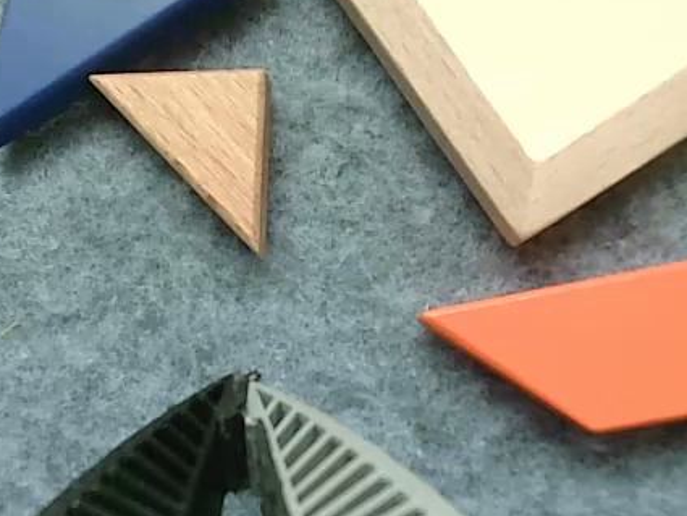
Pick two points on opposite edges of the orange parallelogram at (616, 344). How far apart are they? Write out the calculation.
Real span ≈ 2.5 cm
Edge pixels: (605, 277), (631, 428)
Span in the image = √((631 - 605)² + (428 - 277)²) = 153 px
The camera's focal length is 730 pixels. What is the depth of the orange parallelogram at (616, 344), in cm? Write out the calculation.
Distance from the camera = focal length × real span / span in the image = 730 × 2.5 / 153 = 11.9 cm
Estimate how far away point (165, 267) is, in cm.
14.1
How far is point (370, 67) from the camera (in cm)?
13.9
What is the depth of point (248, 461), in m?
0.120
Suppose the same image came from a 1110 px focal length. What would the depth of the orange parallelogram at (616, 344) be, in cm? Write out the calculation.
Distance from the camera = focal length × real span / span in the image = 1110 × 2.5 / 153 = 18.1 cm
